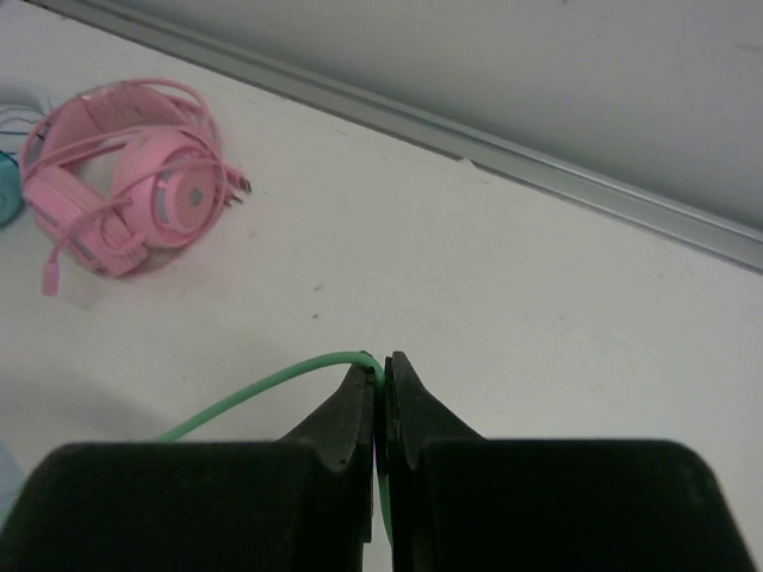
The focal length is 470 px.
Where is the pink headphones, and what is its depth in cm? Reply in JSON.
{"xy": [171, 184], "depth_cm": 38.5}
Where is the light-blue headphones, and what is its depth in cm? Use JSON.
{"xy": [25, 101], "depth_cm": 50.9}
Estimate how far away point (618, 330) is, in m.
0.411
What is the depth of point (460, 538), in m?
0.030
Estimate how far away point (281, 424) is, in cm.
39.4
